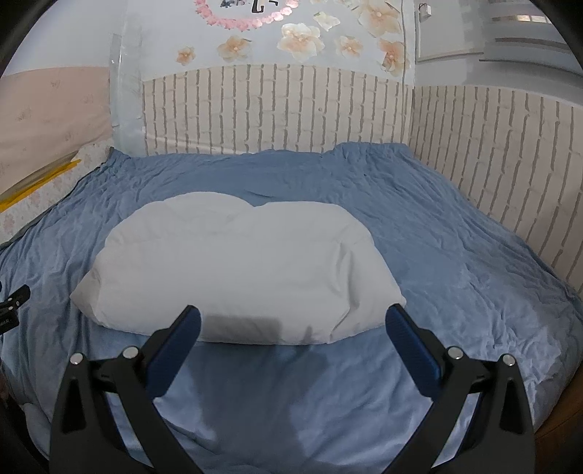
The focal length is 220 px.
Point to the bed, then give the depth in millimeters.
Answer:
(456, 255), 513 millimeters

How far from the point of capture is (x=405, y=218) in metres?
0.681

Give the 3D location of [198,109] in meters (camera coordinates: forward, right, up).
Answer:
(1.160, -0.591, 0.846)

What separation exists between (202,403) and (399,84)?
1.699 meters

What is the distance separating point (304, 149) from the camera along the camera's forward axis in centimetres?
133.3

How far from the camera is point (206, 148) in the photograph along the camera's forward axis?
130.8 centimetres

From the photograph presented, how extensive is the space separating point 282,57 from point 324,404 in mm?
1534

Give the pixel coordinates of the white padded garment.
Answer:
[237,270]

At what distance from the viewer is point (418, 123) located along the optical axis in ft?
3.658

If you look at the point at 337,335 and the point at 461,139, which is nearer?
the point at 337,335

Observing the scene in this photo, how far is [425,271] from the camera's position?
0.463 meters

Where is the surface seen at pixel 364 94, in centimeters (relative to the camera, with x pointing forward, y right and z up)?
(112.5, 46.4, 92.0)

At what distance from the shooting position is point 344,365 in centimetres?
26.3

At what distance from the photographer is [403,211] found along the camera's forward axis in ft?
2.381

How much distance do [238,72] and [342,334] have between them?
145.0cm

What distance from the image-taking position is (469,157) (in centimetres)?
74.0

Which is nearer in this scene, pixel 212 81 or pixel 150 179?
pixel 150 179

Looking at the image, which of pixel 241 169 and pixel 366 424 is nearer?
pixel 366 424

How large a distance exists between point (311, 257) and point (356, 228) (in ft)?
0.320
